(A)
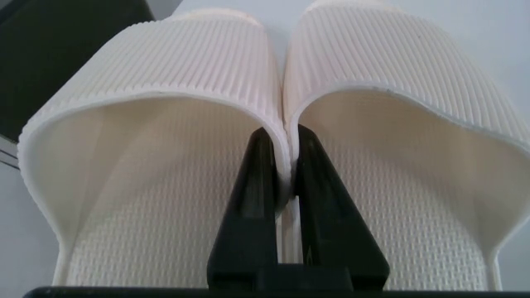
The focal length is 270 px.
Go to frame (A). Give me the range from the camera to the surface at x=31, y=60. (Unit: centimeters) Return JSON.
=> {"estimate_cm": 41.1}
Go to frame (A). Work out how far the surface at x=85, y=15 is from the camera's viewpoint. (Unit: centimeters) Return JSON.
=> {"estimate_cm": 45.9}
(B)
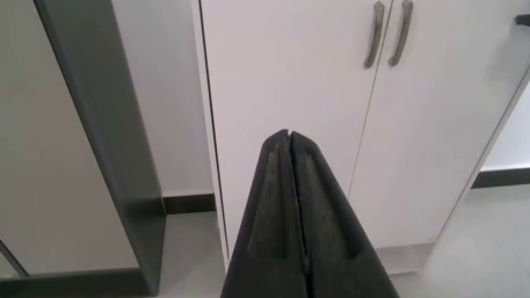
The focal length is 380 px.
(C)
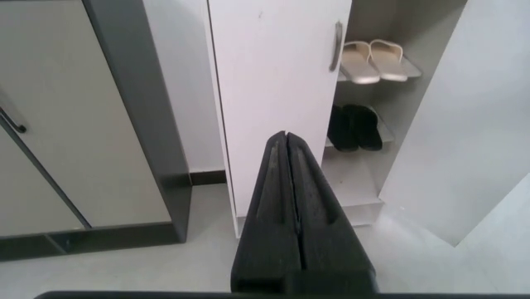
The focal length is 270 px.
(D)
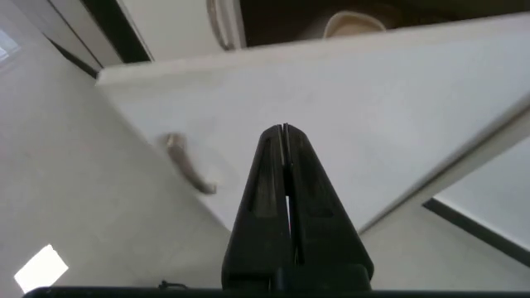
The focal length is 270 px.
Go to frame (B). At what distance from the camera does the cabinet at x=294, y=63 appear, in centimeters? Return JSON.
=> {"estimate_cm": 55.5}
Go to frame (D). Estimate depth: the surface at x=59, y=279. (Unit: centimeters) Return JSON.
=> {"estimate_cm": 89.1}
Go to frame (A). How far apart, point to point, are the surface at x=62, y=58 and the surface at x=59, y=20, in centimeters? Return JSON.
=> {"estimate_cm": 6.0}
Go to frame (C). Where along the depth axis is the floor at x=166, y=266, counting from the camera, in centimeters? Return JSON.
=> {"estimate_cm": 89.6}
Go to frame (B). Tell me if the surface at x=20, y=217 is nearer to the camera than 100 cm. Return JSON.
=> {"estimate": true}
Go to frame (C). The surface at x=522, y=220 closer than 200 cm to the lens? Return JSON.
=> {"estimate": true}
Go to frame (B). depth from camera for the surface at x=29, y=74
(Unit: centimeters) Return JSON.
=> {"estimate_cm": 51.6}
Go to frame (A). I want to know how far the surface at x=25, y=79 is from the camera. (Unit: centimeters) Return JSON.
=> {"estimate_cm": 41.0}
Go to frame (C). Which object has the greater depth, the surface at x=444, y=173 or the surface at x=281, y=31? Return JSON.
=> {"estimate": "surface at x=444, y=173"}
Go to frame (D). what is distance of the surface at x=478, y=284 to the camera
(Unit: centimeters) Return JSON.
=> {"estimate_cm": 80.6}
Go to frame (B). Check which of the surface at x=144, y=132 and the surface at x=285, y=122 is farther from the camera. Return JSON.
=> {"estimate": "surface at x=144, y=132"}
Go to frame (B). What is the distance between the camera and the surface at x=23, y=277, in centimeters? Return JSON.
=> {"estimate_cm": 82.1}
